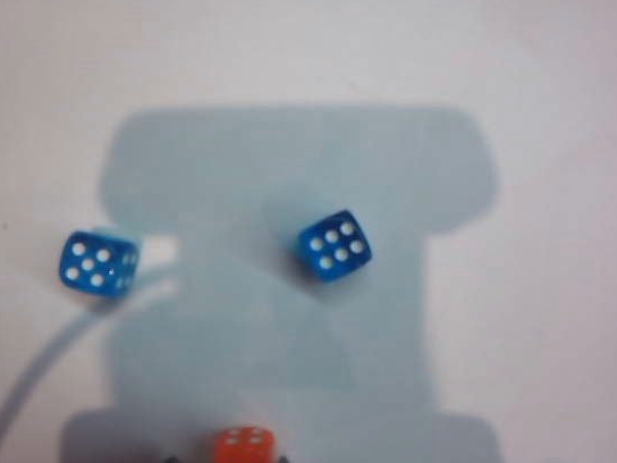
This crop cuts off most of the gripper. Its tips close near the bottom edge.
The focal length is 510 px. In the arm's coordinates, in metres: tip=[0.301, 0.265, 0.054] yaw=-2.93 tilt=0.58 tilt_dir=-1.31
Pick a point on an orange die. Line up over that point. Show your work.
Orange die: pixel (244, 449)
Where the gripper would land: (231, 444)
Offset right in the image ~ 0.002 m
Offset up in the image ~ 0.000 m
Image right, in the arm's axes = (cos(yaw), sin(yaw)) = (cos(-2.93), sin(-2.93)) = (-0.978, -0.210)
Image up, in the arm's axes = (-sin(yaw), cos(yaw)) = (0.210, -0.978)
Move = offset right * image right + offset up * image up = 0.002 * (-0.978, -0.210) + 0.000 * (0.210, -0.978) = (-0.002, 0.000) m
New position = tip + move = (0.301, 0.265) + (-0.002, 0.000) = (0.299, 0.265) m
Distance to move = sqrt((-0.002)**2 + 0.000**2) = 0.002 m
Lined up to begin with (within 0.02 m)? 0.002 < 0.02, so yes
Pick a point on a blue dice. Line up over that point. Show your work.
Blue dice: pixel (332, 246)
Where the gripper would land: (231, 444)
Offset right in the image ~ 0.019 m
Offset up in the image ~ 0.040 m
Image right, in the arm's axes = (cos(yaw), sin(yaw)) = (cos(-2.93), sin(-2.93)) = (-0.978, -0.210)
Image up, in the arm's axes = (-sin(yaw), cos(yaw)) = (0.210, -0.978)
Move = offset right * image right + offset up * image up = 0.019 * (-0.978, -0.210) + 0.040 * (0.210, -0.978) = (-0.010, -0.043) m
New position = tip + move = (0.301, 0.265) + (-0.010, -0.043) = (0.291, 0.222) m
Distance to move = sqrt((-0.010)**2 + (-0.043)**2) = 0.044 m
Lined up to begin with (within 0.02 m)? 0.044 >= 0.02, so no
